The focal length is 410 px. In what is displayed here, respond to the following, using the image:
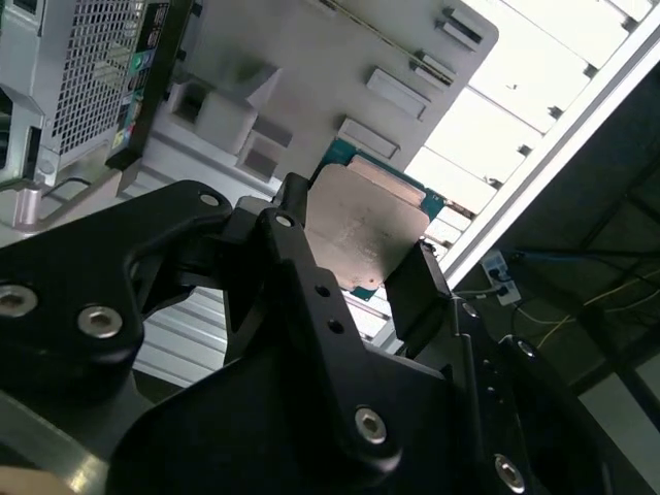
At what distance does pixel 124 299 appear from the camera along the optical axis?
6.6cm

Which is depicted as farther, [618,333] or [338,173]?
[618,333]

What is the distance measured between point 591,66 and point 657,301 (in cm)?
150.6

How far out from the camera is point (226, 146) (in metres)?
0.24

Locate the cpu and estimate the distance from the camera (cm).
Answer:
(365,222), 14.2 cm

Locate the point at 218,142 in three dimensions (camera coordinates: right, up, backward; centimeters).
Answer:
(-6.5, 6.0, -23.9)

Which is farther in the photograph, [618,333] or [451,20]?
[618,333]

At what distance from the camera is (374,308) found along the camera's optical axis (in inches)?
19.22

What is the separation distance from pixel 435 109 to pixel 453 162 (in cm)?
5.7

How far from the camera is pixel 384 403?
6.6cm

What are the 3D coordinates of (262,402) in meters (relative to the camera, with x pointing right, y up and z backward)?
(-0.011, -0.025, -0.066)

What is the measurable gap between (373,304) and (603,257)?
122.3cm

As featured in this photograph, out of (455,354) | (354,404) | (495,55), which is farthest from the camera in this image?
(495,55)

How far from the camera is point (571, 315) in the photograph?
147.8cm

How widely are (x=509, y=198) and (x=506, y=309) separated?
123.9cm

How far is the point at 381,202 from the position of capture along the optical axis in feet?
0.45

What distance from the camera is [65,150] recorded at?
27.2 centimetres

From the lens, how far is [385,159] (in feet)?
1.22
